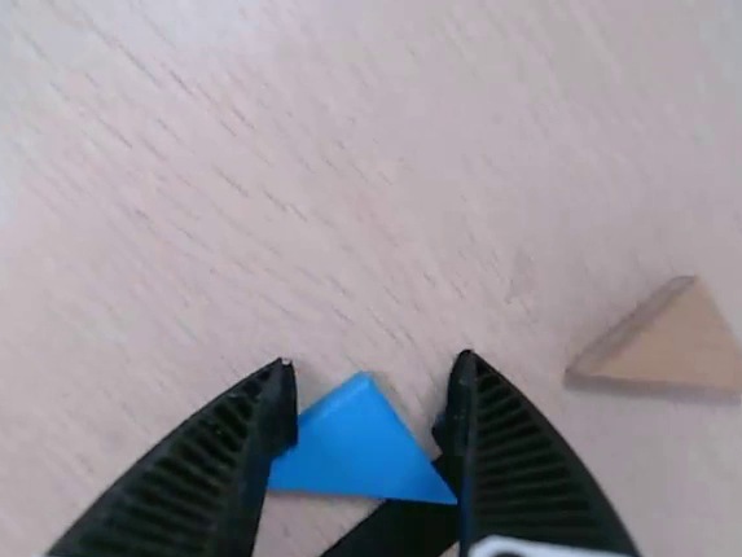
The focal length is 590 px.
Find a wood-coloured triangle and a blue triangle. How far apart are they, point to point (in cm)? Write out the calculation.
Wood-coloured triangle: at (672, 342), depth ≈ 13.0 cm
Blue triangle: at (358, 448), depth ≈ 12.1 cm
Difference across the image ≈ 7.3 cm
Depth difference = 13.0 − 12.1 = 0.9 cm
Distance = √(difference across the image² + depth difference²) = √(7.3² + 0.9²) = 7.4 cm
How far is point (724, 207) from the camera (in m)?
0.137
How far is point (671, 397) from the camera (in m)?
0.138
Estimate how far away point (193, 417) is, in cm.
10.6
